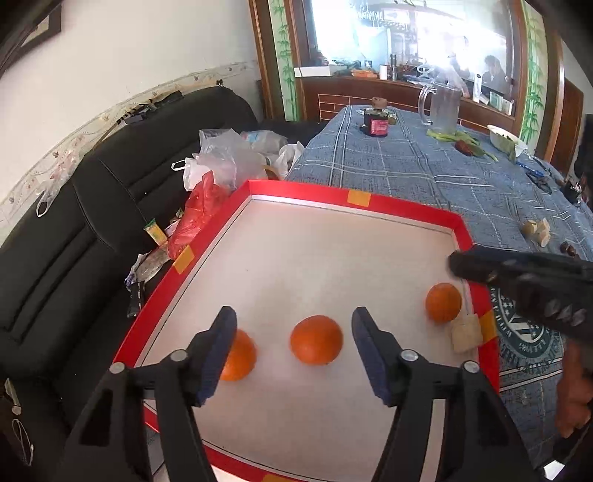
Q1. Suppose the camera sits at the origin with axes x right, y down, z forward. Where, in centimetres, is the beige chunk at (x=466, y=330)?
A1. 12.7, 5.8, 12.5

